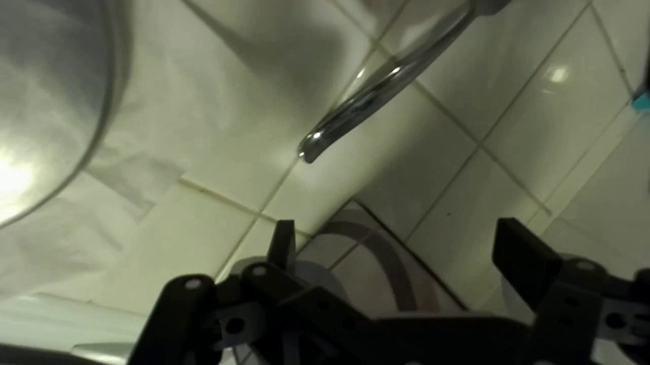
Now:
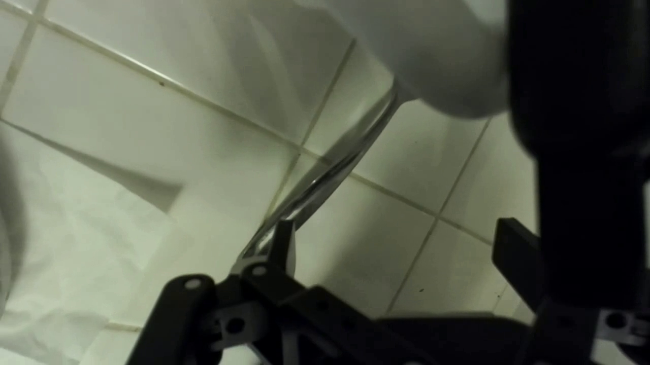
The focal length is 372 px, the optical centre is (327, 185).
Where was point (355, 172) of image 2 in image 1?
[418, 80]
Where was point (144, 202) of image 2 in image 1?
[233, 62]
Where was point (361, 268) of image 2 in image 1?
[403, 179]
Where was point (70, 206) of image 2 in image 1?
[168, 50]
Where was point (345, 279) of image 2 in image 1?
[387, 185]
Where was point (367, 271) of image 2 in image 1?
[407, 183]
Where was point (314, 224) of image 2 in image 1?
[372, 123]
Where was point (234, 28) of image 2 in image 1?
out of view
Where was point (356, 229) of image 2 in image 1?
[407, 139]
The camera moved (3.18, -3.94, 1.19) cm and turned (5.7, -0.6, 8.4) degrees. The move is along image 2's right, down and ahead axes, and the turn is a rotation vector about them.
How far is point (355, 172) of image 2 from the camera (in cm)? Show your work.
In image 1: (418, 80)
Lens distortion: small
Corrected for the turn = (418, 80) rotated by (-5.7, 0.6, -8.4) degrees = (407, 107)
Disparity in y = 107 − 172 = -65 px
Pixels from centre = 107 − 185 = -78 px
Depth = (focal length × move down − pixels from centre × move ahead) ÷ disparity = (372 × (-3.94) − (-78) × 1.19) ÷ (-65) = (-1465.68 − (-92.82)) ÷ (-65) = -1372.86 ÷ (-65) = 21.1 cm
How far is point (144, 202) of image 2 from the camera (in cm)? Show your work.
In image 1: (233, 62)
Lens distortion: small
Corrected for the turn = (233, 62) rotated by (-5.7, 0.6, -8.4) degrees = (226, 116)
Disparity in y = 116 − 202 = -86 px
Pixels from centre = 116 − 185 = -69 px
Depth = (focal length × move down − pixels from centre × move ahead) ÷ disparity = (372 × (-3.94) − (-69) × 1.19) ÷ (-86) = (-1465.68 − (-82.11)) ÷ (-86) = -1383.57 ÷ (-86) = 16.1 cm
